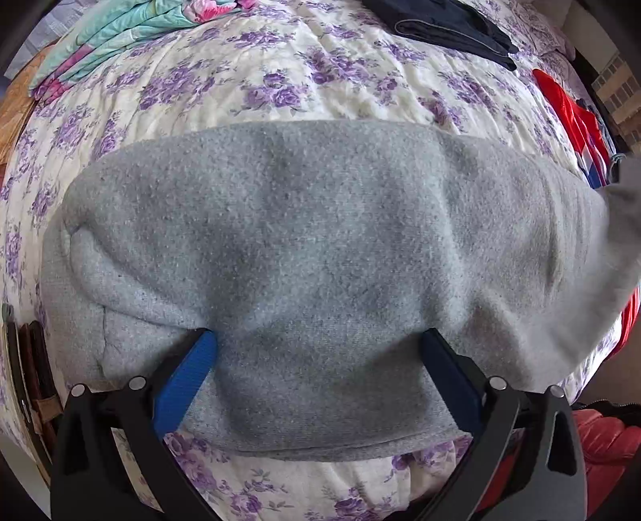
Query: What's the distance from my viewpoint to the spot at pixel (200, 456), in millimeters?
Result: 92 mm
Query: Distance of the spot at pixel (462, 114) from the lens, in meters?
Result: 0.167 m
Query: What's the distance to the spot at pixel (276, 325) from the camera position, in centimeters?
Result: 10.4 cm
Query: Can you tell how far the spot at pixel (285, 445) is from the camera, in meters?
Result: 0.096 m
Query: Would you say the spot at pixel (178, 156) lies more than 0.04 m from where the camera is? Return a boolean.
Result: true
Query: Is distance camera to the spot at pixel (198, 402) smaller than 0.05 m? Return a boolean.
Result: false
